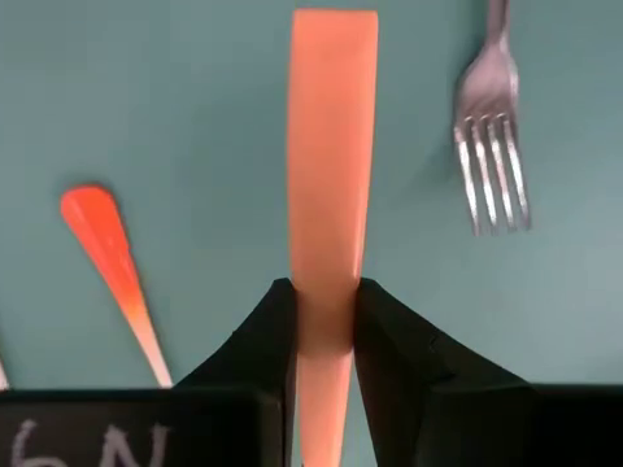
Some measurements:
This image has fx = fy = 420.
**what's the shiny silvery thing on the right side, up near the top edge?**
a metal fork

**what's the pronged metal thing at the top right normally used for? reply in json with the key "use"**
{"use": "picking up and eating food"}

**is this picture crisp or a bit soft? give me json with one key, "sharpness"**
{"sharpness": "a bit soft"}

**At what distance from the camera does the spot near (332, 155) appear?**
8.3 centimetres

